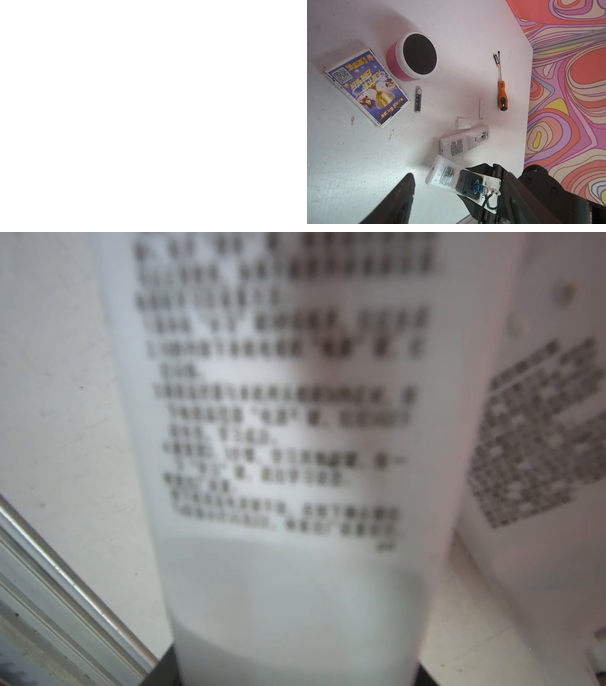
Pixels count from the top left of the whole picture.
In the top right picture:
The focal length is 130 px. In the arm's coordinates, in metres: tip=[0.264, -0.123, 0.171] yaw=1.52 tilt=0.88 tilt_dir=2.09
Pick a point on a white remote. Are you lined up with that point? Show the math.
White remote: at (443, 176)
Spot straight below the gripper: (386, 139)
Gap right in the image ≈ 0.080 m
Gap up in the image ≈ -0.071 m
Image right, in the arm's axes = (cos(yaw), sin(yaw)) = (cos(1.52), sin(1.52)) = (0.051, 0.999)
Image up, in the arm's axes = (-sin(yaw), cos(yaw)) = (-0.999, 0.051)
Move = gap right × image right + gap up × image up = 0.080 × (0.051, 0.999) + (-0.071) × (-0.999, 0.051) = (0.075, 0.076) m
Target = tip + move = (0.264, -0.123) + (0.075, 0.076) = (0.339, -0.047) m
Length of the move = √(0.075² + 0.076²) = 0.107 m
Lined up (within 0.02 m)? 0.107 ≥ 0.02, so no
